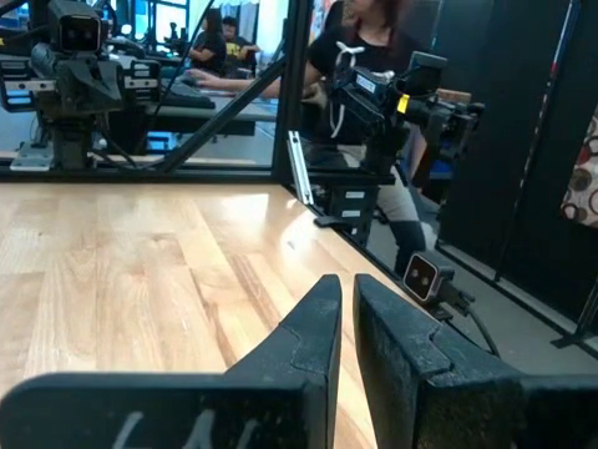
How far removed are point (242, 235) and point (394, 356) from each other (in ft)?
1.62

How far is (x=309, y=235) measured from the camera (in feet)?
1.93

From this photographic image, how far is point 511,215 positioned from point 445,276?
1573mm

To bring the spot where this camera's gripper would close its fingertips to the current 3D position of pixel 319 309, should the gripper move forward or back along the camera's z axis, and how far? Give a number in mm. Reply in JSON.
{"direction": "back", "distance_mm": 27}

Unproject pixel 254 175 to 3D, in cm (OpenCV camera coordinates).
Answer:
(-8.3, -9.4, 77.5)

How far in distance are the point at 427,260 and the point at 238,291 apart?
0.681 ft

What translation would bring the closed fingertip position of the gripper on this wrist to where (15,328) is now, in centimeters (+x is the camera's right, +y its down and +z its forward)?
(-24.2, 6.4, 22.0)

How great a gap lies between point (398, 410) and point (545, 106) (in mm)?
1896

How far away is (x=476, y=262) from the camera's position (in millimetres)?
1958

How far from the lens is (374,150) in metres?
0.83

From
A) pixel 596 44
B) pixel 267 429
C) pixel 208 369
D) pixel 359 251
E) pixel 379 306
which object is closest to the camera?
pixel 267 429

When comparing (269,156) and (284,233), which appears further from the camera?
(269,156)

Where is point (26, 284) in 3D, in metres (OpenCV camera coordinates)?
(-0.257, 0.057, 0.386)

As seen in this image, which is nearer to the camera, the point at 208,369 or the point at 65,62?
the point at 208,369

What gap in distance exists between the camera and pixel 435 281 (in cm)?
42.6

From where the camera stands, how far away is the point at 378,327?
8.0 centimetres

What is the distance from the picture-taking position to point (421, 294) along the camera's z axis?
1.454 ft

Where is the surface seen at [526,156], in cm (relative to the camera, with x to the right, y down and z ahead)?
(98.6, -29.4, 170.3)

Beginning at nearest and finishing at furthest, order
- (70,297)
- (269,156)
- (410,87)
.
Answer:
(70,297)
(410,87)
(269,156)

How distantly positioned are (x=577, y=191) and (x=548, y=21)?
0.70 metres

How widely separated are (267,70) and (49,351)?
1.840 ft

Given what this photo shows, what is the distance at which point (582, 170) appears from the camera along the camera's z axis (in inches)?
58.05

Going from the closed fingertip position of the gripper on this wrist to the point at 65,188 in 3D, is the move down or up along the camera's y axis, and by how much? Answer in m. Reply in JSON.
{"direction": "up", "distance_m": 0.074}

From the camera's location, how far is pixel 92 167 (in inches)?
26.86

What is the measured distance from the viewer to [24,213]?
20.77 inches

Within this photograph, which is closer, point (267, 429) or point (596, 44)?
point (267, 429)

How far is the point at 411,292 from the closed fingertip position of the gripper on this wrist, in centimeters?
37.0
